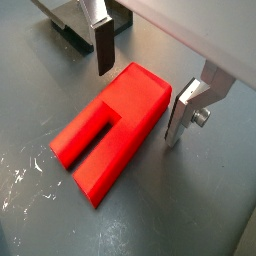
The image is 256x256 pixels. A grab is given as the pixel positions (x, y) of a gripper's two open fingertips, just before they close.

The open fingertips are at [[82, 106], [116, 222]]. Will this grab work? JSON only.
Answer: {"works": true}

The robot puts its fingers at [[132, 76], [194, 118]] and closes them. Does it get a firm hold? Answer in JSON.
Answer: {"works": false, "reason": "off_balance"}

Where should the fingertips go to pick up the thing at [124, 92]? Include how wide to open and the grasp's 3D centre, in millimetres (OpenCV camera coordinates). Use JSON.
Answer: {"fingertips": [[75, 110], [137, 197]], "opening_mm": 87, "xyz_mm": [-19, 11, 132]}

